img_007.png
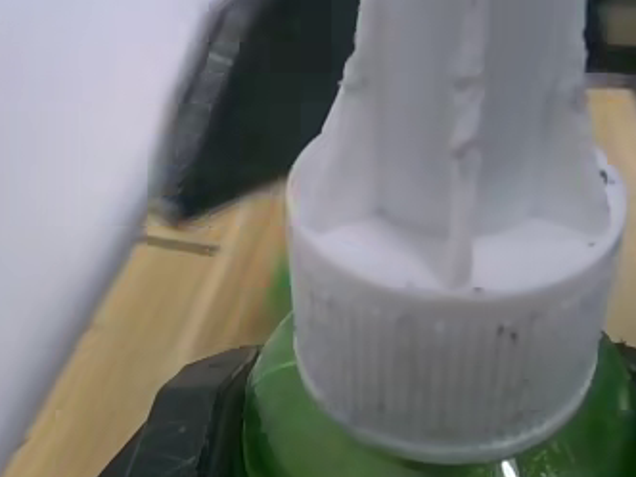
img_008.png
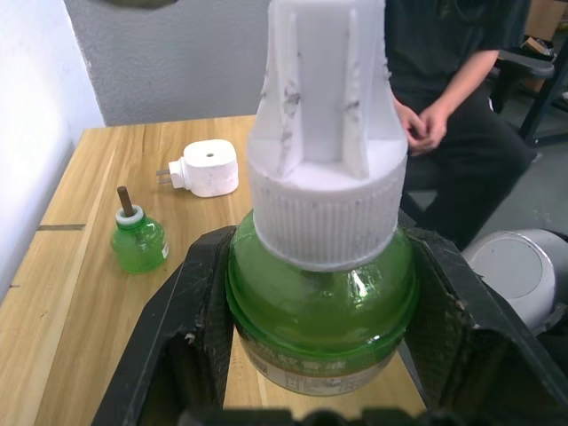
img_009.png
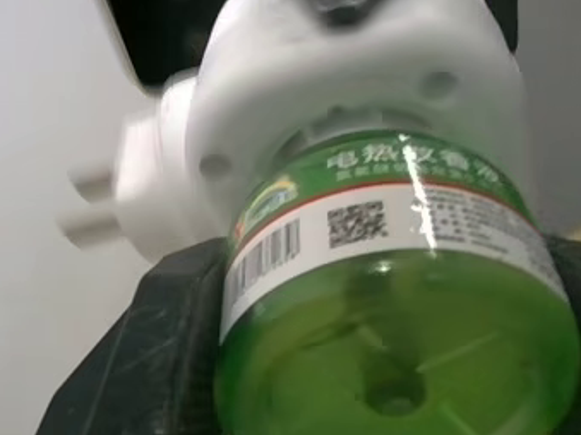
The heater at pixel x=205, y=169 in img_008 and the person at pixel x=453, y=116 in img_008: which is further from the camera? the person
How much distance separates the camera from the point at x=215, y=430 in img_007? 6.9 centimeters
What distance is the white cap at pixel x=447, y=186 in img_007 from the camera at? 5.4 centimeters
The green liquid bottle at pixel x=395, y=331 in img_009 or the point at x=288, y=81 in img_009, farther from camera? the point at x=288, y=81 in img_009
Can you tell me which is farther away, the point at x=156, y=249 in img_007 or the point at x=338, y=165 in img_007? the point at x=156, y=249 in img_007
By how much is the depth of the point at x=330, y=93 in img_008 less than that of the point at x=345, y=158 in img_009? 2.1 centimeters
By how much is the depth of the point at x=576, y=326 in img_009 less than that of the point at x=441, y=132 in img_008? 77.4 centimeters
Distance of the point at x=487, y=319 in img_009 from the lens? 6.8 centimeters
